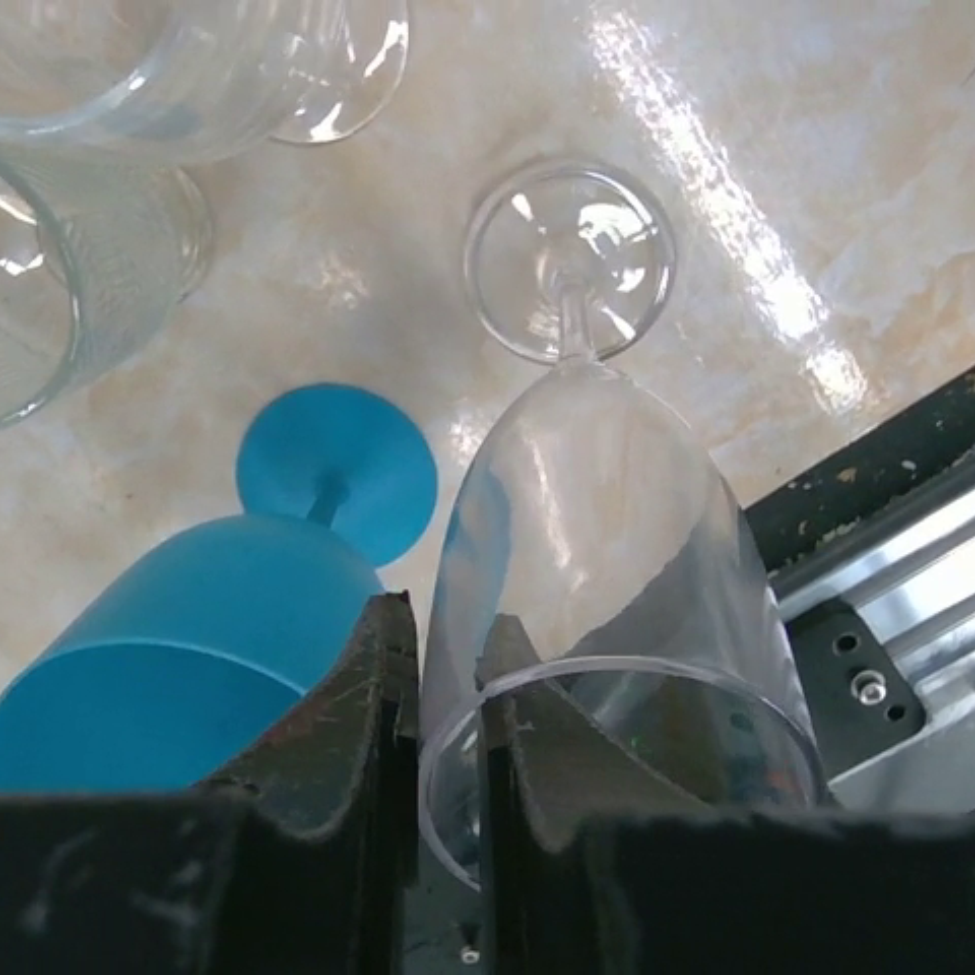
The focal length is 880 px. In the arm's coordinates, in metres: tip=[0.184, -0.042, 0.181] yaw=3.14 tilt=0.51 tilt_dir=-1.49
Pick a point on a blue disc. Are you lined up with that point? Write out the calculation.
Blue disc: pixel (334, 458)
Spot straight below the gripper: (484, 380)
Offset right in the image ≈ -0.054 m
Offset up in the image ≈ -0.029 m
Image right, in the arm's axes = (cos(yaw), sin(yaw)) = (cos(3.14), sin(3.14)) = (-1.000, 0.002)
Image up, in the arm's axes = (-sin(yaw), cos(yaw)) = (-0.002, -1.000)
Move = offset right × image right + offset up × image up = -0.054 × (-1.000, 0.002) + (-0.029) × (-0.002, -1.000) = (0.054, 0.029) m
Target = tip + move = (0.184, -0.042) + (0.054, 0.029) = (0.238, -0.013) m
Length of the move = √(0.054² + 0.029²) = 0.061 m
Lined up (within 0.02 m)? 0.061 ≥ 0.02, so no
